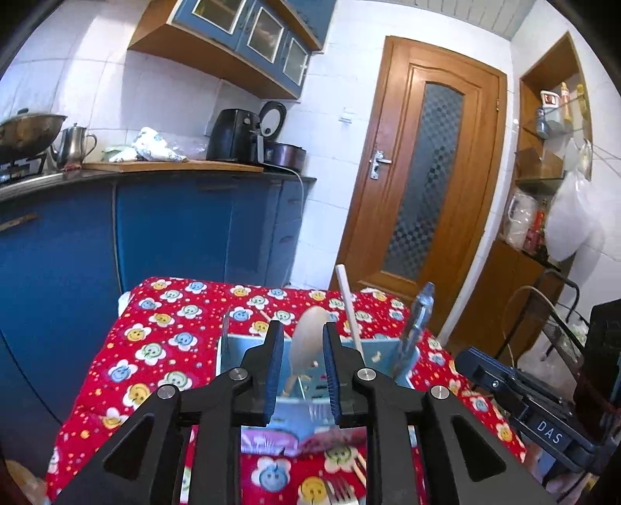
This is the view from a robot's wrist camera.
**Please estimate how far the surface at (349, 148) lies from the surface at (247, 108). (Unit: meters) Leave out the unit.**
0.729

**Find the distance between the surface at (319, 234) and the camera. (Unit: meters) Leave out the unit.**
1.584

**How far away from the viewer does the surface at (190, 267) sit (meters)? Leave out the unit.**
0.739

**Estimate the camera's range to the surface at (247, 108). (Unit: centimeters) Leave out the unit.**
130.6

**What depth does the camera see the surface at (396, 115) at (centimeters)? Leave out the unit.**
115.1

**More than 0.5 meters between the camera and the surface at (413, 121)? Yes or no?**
Yes

